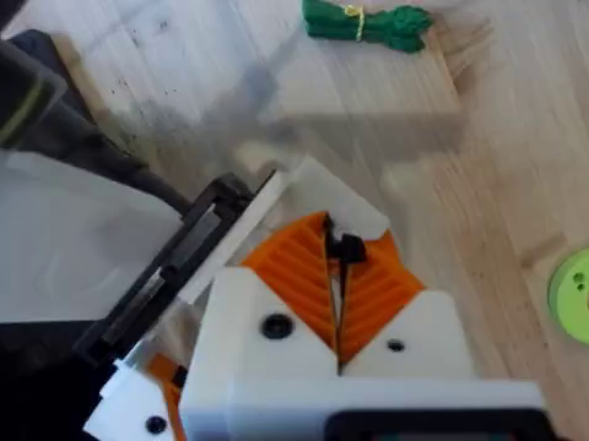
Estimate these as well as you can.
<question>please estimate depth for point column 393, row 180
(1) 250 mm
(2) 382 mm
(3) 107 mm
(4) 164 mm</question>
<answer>2</answer>
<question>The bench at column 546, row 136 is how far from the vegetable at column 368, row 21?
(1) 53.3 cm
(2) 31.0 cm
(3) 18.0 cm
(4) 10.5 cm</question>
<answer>3</answer>
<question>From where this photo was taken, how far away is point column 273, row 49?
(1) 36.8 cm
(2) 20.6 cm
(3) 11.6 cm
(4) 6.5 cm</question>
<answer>1</answer>
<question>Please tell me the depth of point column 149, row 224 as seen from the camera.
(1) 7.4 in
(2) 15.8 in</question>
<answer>1</answer>
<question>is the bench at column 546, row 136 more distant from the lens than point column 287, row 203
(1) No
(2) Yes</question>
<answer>2</answer>
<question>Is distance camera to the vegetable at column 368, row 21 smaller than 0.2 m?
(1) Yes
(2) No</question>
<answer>2</answer>
